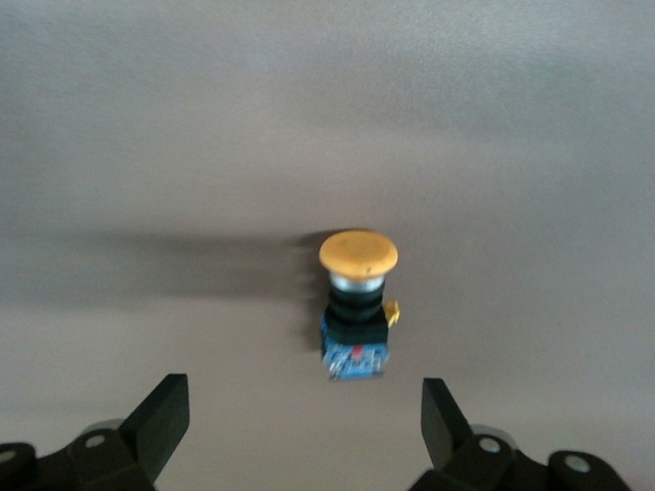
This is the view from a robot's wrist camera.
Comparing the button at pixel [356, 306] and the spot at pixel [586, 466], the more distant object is the button at pixel [356, 306].
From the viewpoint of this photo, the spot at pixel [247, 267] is 22.1 cm away.
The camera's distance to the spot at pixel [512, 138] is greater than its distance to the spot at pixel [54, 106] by 2.7 cm.
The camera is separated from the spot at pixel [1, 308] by 21.8 cm.
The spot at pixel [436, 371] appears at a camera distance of 27.2 cm.
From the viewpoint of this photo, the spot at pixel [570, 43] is 18.4 cm away.
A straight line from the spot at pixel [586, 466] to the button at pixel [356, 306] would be 12.4 cm long.
